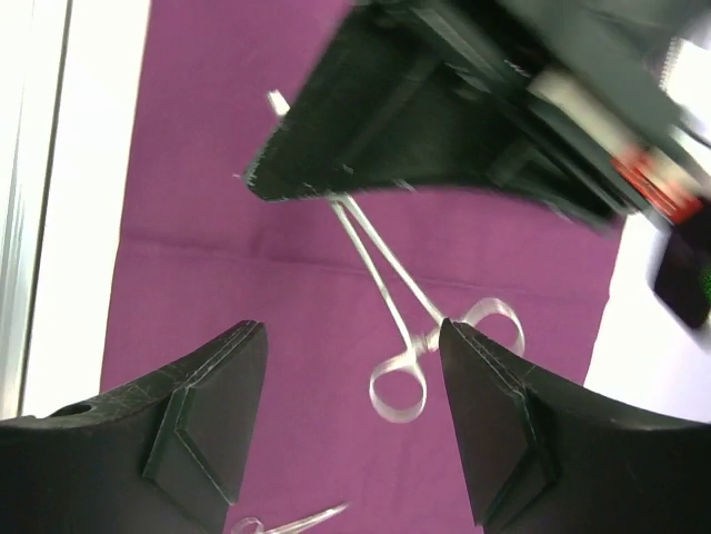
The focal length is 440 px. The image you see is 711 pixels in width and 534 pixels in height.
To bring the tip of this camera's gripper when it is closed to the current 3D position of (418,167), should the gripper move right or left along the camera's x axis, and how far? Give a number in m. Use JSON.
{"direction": "right", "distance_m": 0.024}

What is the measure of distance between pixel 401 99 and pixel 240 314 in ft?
0.928

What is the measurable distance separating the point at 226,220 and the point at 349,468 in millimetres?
292

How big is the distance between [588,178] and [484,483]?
0.291 ft

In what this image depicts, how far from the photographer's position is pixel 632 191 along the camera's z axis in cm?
11.9

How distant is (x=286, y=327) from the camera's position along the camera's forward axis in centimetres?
39.8

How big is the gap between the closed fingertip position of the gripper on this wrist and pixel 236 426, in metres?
0.052

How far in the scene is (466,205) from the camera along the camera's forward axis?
1.509 ft

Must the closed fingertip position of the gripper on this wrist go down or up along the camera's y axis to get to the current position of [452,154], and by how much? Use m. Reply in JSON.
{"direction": "up", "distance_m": 0.054}

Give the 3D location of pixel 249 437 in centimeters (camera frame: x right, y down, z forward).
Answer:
(-3.0, 5.0, 12.6)

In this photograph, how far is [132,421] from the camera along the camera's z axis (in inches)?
2.44

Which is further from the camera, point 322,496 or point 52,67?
point 322,496

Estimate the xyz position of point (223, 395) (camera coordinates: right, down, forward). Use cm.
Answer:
(-3.0, 3.0, 10.2)

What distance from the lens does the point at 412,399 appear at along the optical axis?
1.582 feet

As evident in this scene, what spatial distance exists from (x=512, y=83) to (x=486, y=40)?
13mm

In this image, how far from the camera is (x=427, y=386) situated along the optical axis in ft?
1.599

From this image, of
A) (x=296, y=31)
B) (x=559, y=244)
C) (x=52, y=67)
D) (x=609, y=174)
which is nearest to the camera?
(x=609, y=174)

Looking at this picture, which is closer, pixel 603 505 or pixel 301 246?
pixel 603 505

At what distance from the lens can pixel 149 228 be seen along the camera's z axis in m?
0.331

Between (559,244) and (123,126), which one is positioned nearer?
(123,126)

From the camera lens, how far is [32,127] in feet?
0.944

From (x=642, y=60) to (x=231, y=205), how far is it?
302 mm

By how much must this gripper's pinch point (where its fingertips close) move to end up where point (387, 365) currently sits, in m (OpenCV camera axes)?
(0.038, 0.085, 0.308)

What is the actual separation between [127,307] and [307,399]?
0.185 metres

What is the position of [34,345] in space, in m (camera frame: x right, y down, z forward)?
(-0.231, 0.058, 0.314)

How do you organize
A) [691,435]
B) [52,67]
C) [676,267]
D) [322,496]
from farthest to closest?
1. [322,496]
2. [52,67]
3. [676,267]
4. [691,435]

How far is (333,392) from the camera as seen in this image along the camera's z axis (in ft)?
1.428
